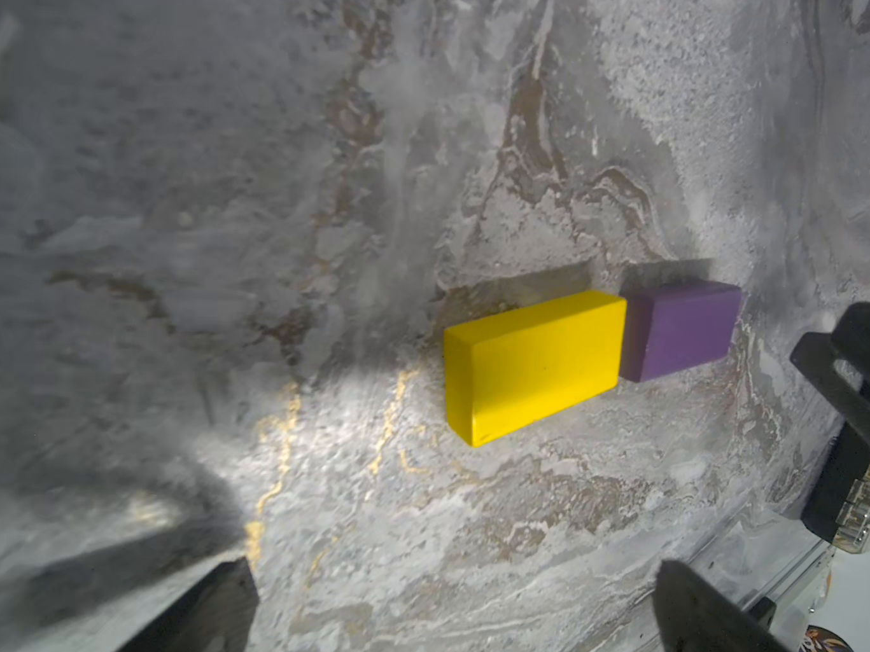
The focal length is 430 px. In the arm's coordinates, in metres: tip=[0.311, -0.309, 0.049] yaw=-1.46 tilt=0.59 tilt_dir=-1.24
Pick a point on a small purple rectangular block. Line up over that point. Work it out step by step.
Small purple rectangular block: pixel (685, 317)
Going straight down, the gripper lands at: (383, 494)
Offset right in the picture ≈ 0.115 m
Offset up in the picture ≈ 0.037 m
Picture right, in the arm's axes = (cos(yaw), sin(yaw)) = (cos(-1.46), sin(-1.46)) = (0.111, -0.994)
Picture up, in the arm's axes = (-sin(yaw), cos(yaw)) = (0.994, 0.111)
Move = offset right × picture right + offset up × picture up = 0.115 × (0.111, -0.994) + 0.037 × (0.994, 0.111) = (0.050, -0.110) m
Target = tip + move = (0.311, -0.309) + (0.050, -0.110) = (0.361, -0.419) m
Length of the move = √(0.050² + (-0.110)²) = 0.121 m
Lined up before the move (within 0.02 m)? 0.121 ≥ 0.02, so no
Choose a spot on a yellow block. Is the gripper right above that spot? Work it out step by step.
Yellow block: pixel (532, 359)
Going straight down, the gripper lands at: (383, 494)
Offset right in the picture ≈ 0.041 m
Offset up in the picture ≈ 0.037 m
Picture right, in the arm's axes = (cos(yaw), sin(yaw)) = (cos(-1.46), sin(-1.46)) = (0.111, -0.994)
Picture up, in the arm's axes = (-sin(yaw), cos(yaw)) = (0.994, 0.111)
Move = offset right × picture right + offset up × picture up = 0.041 × (0.111, -0.994) + 0.037 × (0.994, 0.111) = (0.041, -0.037) m
Target = tip + move = (0.311, -0.309) + (0.041, -0.037) = (0.352, -0.346) m
Length of the move = √(0.041² + (-0.037)²) = 0.055 m
Lined up (within 0.02 m)? 0.055 ≥ 0.02, so no
